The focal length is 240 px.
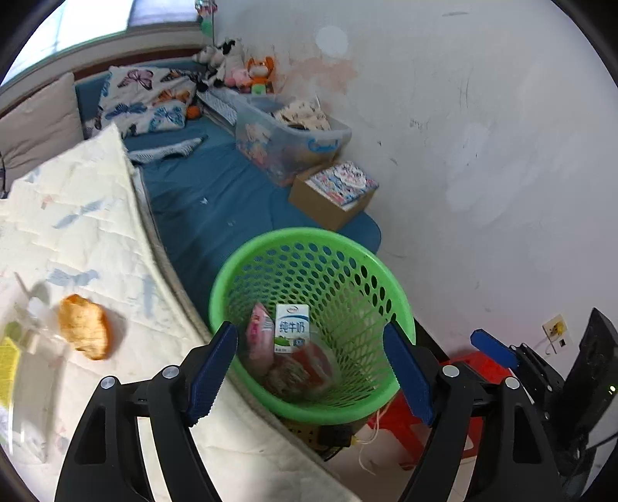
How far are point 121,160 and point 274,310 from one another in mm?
409

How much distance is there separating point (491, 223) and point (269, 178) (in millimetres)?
811

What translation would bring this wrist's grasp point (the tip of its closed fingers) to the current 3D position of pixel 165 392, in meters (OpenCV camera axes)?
(-0.047, 0.008, -0.071)

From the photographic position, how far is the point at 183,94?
3.173 feet

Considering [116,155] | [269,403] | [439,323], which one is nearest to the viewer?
[269,403]

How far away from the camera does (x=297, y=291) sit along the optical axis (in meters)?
0.453

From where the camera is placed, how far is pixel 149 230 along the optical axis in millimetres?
243

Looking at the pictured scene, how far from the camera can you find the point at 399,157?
74.4 cm

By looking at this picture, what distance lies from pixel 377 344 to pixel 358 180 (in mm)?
661

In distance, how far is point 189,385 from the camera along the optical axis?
66 mm

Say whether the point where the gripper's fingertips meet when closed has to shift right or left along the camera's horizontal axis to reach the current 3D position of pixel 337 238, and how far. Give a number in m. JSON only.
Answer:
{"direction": "right", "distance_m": 0.046}

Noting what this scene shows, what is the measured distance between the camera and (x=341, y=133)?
2.565 feet

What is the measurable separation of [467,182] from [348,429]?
2.464ft

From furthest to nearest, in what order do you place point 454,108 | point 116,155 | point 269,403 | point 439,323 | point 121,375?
1. point 439,323
2. point 454,108
3. point 116,155
4. point 269,403
5. point 121,375

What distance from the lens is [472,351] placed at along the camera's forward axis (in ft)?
2.585

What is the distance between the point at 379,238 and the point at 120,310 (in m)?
0.866

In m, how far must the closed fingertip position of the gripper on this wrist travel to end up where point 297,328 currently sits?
0.314

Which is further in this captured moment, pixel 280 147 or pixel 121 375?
pixel 280 147

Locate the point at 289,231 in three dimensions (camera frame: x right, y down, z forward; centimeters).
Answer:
(-2.7, -4.6, 34.4)

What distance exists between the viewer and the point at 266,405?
7.71 inches

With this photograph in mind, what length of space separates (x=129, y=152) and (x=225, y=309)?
1026 millimetres

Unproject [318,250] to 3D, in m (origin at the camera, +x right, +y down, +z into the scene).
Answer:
(0.017, -0.019, 0.379)

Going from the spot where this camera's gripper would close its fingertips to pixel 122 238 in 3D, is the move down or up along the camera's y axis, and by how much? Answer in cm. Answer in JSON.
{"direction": "up", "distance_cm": 6.3}

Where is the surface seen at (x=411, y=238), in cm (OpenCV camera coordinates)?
(39.1, -9.1, 84.5)

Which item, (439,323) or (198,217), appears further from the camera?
(439,323)

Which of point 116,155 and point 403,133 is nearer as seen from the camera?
point 116,155

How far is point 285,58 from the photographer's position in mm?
852
